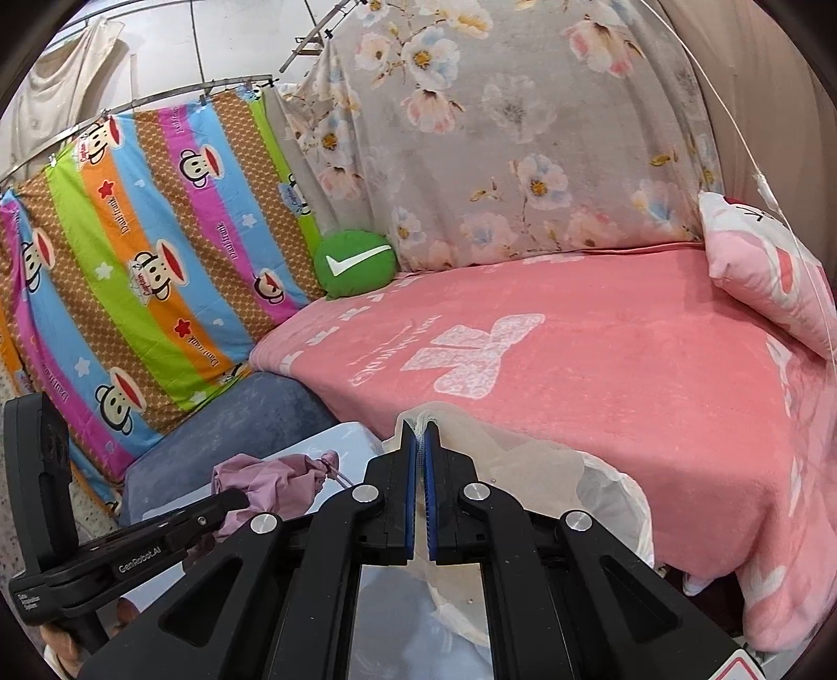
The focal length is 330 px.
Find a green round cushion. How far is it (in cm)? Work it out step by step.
Pixel: (353, 263)
Opposite edges: (316, 273), (393, 251)
Apparent size = sqrt((393 - 316)^2 + (273 - 251)^2) = 80 px
Real size ≈ 34.6 cm
Distance = focal length * real size / apparent size = 330 * 34.6 / 80 = 142.7 cm
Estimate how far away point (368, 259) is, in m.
1.305
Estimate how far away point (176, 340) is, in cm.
88.2
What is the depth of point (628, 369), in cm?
40.6
